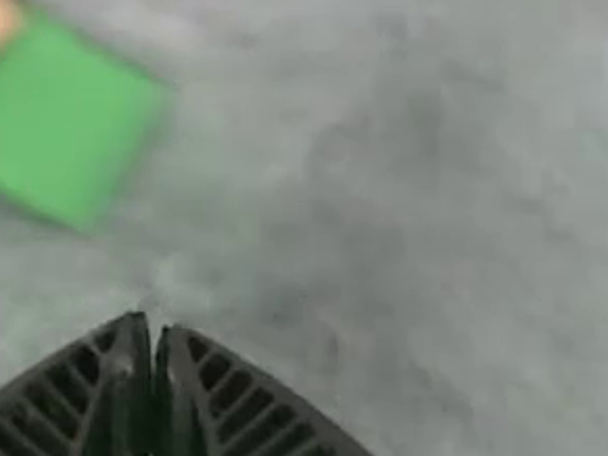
Question: If I drew a straight line from pixel (299, 214) to pixel (232, 38), how long would it be? Give it in mm. Digits only.
Answer: 42

Question: please estimate depth for pixel (232, 38)
Give it in mm. Digits only.
Answer: 210

Question: From where the camera is, is pixel (15, 348) the more distant one compared to pixel (410, 402)?
Answer: no

Question: How far off is pixel (341, 34) from whoever took this picture? Give it in mm. Digits only.
Answer: 220

Question: Tell me by how much pixel (299, 214) is farther from the camera than pixel (47, 95). Give it in mm. Digits only.
Answer: 28

Question: Could you estimate how far pixel (170, 245) is from the camera? Give it in mm. Digits only.
Answer: 201

Question: Quick check: how far is pixel (410, 402) from pixel (15, 348)? Give it in mm. Digits only.
Answer: 91

